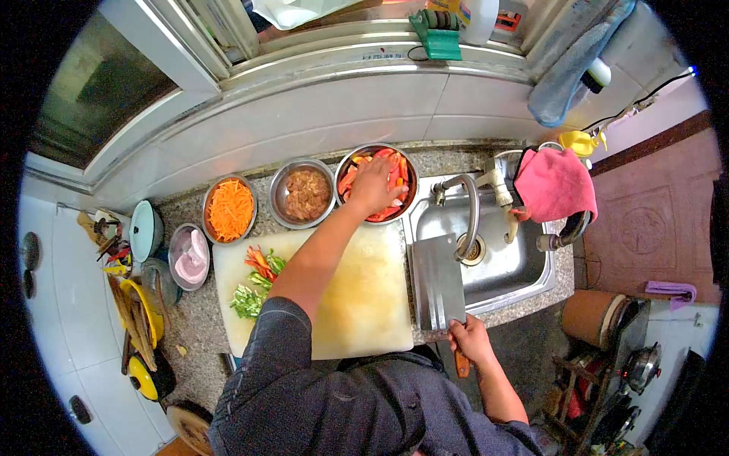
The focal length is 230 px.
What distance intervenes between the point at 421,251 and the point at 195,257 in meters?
0.667

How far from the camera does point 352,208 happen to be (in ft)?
1.494

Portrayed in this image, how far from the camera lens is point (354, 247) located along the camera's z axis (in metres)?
0.581

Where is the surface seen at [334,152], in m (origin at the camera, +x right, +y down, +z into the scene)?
(-0.105, -0.207, 0.586)

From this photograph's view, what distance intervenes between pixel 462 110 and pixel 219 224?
771 mm

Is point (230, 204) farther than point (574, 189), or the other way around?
point (230, 204)

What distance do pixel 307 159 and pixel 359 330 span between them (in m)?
0.453

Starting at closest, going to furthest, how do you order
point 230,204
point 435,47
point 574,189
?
1. point 435,47
2. point 574,189
3. point 230,204

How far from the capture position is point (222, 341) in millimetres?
572

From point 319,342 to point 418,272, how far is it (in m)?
0.306

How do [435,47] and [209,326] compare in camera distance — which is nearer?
[435,47]

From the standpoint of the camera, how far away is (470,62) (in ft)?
0.999

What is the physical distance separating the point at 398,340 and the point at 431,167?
477mm

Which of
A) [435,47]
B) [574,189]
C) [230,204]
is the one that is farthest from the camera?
[230,204]

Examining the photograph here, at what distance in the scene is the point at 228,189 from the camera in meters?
0.576

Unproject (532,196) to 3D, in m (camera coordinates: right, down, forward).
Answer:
(0.354, -0.077, 0.432)

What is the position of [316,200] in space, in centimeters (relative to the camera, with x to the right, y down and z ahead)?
(-15.1, -7.9, 59.6)

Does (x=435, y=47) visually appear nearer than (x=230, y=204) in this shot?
Yes

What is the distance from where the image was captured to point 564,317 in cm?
130.8

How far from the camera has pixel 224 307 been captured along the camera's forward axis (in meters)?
0.570

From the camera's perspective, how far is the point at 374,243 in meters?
0.586

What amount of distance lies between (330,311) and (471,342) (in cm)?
34.1

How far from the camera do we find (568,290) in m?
0.595
